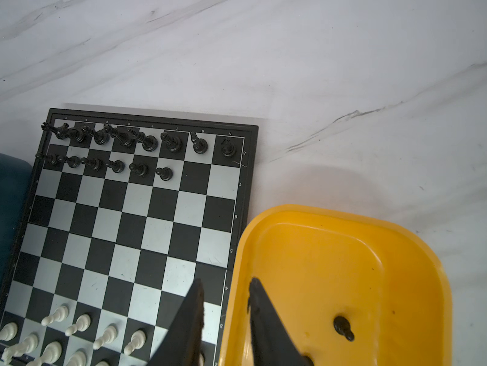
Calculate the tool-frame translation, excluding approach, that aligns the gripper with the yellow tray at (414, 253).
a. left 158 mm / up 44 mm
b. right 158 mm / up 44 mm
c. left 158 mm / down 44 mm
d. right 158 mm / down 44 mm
d.
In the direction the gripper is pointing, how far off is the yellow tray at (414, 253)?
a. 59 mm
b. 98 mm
a.
